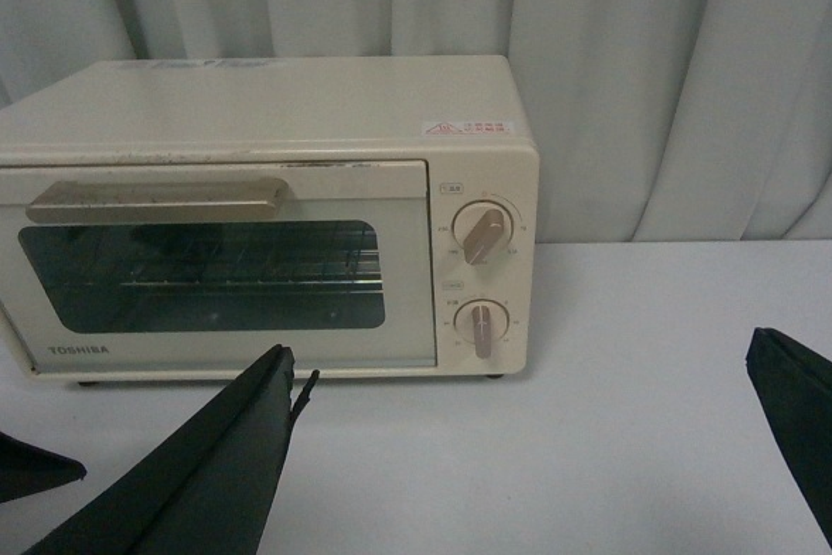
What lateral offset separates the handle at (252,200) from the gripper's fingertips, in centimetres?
It's 11.3cm left.
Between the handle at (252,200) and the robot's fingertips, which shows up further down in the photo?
In the photo, the robot's fingertips appear further down.
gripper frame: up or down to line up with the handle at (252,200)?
Go down.
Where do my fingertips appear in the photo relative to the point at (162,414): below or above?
In the photo, the fingertips are above the point at (162,414).
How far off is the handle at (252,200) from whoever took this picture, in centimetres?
Looks like 29.3cm.
